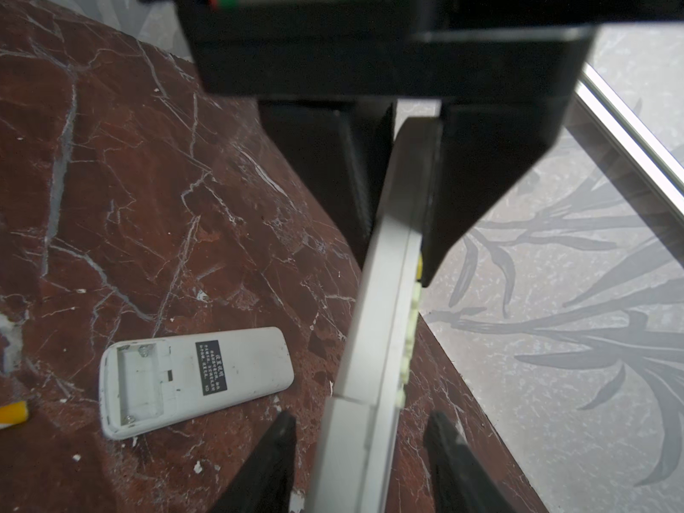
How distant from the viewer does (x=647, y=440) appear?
16.29 inches

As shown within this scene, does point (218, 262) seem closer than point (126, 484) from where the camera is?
No

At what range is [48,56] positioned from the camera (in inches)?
11.92

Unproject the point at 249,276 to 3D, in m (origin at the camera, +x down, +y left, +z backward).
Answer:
(0.020, 0.098, -0.316)

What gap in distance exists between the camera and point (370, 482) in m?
0.062

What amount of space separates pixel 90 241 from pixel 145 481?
0.165 metres

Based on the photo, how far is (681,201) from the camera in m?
0.341

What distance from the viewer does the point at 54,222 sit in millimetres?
224

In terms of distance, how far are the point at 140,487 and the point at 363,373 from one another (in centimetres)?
19.0

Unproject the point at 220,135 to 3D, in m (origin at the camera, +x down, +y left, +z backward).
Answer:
(-0.161, 0.171, -0.423)

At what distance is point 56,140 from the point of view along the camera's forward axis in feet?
0.854

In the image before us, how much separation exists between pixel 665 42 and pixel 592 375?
451 mm

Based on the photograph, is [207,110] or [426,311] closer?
[207,110]

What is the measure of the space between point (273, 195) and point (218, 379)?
26.8cm

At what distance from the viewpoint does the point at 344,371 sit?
2.79 inches

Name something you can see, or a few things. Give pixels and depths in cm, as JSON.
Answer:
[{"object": "white remote", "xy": [384, 311], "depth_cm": 7.5}]

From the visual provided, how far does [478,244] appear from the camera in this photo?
0.509 metres

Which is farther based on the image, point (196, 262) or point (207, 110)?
point (207, 110)
